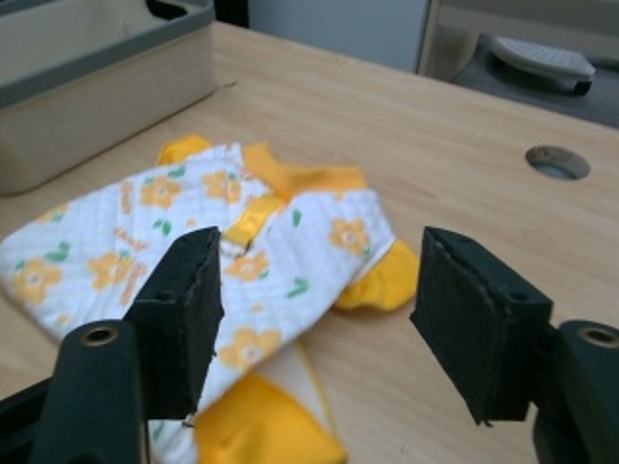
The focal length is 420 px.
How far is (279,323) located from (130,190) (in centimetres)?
15.5

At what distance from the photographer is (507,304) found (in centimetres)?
7.0

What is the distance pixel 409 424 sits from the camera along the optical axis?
0.21 m

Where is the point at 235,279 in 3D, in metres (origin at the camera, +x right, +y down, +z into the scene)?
(-0.044, 0.028, 0.245)

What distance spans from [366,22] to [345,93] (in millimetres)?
1076

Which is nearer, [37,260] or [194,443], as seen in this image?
[194,443]

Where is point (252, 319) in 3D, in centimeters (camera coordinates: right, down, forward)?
(-3.0, 4.6, 21.9)

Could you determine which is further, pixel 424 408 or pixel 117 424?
pixel 424 408

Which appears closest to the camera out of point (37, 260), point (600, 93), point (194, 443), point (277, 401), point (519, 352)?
point (519, 352)

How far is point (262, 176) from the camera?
12.51 inches

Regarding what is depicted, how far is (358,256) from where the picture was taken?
0.847 ft

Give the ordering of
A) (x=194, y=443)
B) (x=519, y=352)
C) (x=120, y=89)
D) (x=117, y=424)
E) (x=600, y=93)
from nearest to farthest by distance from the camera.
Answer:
(x=117, y=424) → (x=519, y=352) → (x=194, y=443) → (x=120, y=89) → (x=600, y=93)

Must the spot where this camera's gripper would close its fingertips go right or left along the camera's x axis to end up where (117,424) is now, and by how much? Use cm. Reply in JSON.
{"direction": "left", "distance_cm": 2.5}

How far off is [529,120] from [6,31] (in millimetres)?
526

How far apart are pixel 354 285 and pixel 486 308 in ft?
0.59

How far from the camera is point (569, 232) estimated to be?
12.01 inches

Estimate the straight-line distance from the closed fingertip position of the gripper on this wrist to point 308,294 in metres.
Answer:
0.12

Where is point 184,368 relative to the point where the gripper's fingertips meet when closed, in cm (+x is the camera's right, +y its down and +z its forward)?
(-2.3, 1.7, -4.1)

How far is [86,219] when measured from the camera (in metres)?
0.27

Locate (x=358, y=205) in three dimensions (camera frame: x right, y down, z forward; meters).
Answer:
(0.032, -0.017, 0.281)

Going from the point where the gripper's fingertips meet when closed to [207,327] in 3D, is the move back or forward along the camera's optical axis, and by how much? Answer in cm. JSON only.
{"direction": "back", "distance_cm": 2.9}

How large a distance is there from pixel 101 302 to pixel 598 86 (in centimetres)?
191.4

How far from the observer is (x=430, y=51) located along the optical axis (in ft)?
4.48

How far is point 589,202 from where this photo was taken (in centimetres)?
33.0

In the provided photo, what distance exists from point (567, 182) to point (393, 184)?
0.14 meters

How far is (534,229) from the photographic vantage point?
0.31 m
